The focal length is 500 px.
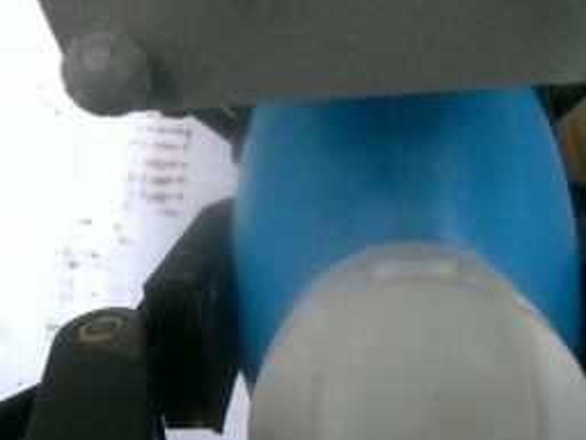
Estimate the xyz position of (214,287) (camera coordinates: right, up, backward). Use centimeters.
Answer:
(-1.2, -1.0, -7.7)

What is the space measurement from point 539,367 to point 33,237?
1.222ft

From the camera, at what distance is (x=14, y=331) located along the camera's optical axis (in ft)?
1.223

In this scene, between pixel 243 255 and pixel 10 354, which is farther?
pixel 10 354

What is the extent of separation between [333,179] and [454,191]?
0.017 m

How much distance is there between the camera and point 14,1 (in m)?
0.346

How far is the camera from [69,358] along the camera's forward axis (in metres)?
0.067

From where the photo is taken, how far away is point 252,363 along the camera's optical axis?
0.263 feet

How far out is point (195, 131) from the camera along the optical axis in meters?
0.342

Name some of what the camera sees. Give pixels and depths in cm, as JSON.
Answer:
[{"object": "white cap", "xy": [420, 372], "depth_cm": 5.3}]

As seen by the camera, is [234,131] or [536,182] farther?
[234,131]

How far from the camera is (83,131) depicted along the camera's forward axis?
0.351 meters

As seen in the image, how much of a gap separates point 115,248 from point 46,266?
2.01 inches

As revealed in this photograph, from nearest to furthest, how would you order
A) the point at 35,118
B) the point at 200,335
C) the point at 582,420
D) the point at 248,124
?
the point at 582,420
the point at 200,335
the point at 248,124
the point at 35,118

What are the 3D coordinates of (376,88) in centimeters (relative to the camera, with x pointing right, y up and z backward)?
(1.0, 1.5, -5.7)

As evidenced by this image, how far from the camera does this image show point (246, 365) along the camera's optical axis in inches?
3.26

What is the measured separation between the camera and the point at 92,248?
1.179ft

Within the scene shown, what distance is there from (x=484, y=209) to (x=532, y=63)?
23 mm
